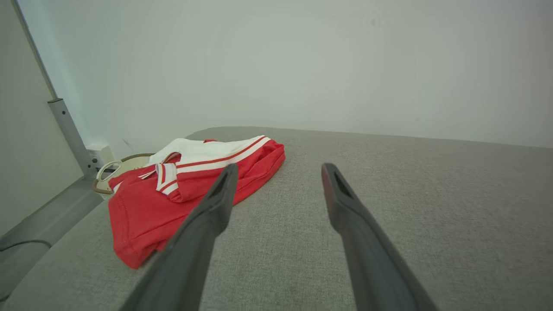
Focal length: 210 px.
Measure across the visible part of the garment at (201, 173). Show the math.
True size ≈ 21.8 cm
Edges: (113, 231), (259, 136)
Size in the image = √((259 - 113)² + (231 - 136)²) = 174 px
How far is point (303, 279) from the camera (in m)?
0.18
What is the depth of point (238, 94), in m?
0.63
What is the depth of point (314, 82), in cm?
58.1
